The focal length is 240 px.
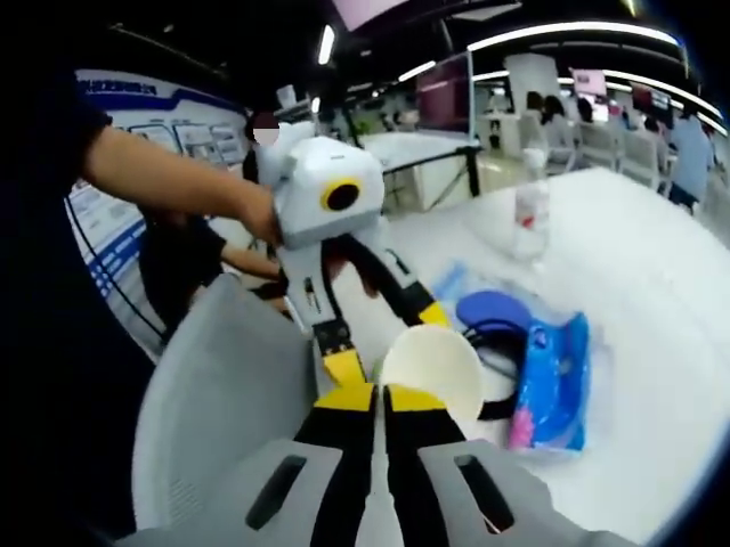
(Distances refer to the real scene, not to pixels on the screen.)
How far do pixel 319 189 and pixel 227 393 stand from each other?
0.692 ft

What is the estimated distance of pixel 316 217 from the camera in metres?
0.146

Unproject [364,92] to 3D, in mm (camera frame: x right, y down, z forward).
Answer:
(-227, -3816, 3921)

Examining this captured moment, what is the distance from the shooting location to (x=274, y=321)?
305mm

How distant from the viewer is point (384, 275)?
18.1 cm

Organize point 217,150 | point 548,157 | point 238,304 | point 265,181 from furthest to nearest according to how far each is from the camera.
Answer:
point 217,150 → point 548,157 → point 238,304 → point 265,181

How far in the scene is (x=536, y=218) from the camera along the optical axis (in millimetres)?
282

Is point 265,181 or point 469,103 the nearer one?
point 265,181

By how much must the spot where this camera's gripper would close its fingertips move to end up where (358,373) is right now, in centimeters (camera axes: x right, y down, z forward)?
(-2.1, 0.3, 1.0)

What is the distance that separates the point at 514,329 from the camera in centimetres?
23.6

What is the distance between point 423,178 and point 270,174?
1683 mm

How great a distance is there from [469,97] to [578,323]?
20.70 inches

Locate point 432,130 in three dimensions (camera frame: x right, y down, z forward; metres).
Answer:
(0.181, -0.464, 0.645)

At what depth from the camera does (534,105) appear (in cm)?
162.7

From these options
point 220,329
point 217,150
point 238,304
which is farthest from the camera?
point 217,150

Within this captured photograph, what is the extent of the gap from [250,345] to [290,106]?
4.649 meters

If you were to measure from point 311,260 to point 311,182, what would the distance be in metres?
0.058

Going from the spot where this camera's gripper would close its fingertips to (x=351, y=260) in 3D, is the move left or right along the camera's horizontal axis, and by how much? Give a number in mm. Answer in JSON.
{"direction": "left", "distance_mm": 31}

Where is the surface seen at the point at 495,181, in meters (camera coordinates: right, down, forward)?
(1.566, -1.246, 2.695)

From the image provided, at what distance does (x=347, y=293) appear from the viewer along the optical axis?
0.407m

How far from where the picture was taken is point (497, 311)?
10.84 inches

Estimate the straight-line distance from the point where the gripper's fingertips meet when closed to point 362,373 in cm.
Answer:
2.3

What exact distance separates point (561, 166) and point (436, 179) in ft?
4.453

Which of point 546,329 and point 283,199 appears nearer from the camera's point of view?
point 283,199

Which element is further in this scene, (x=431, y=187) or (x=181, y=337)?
(x=431, y=187)

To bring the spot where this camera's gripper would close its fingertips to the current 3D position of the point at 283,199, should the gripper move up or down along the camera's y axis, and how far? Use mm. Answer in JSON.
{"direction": "up", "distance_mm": 105}

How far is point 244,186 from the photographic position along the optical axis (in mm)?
207
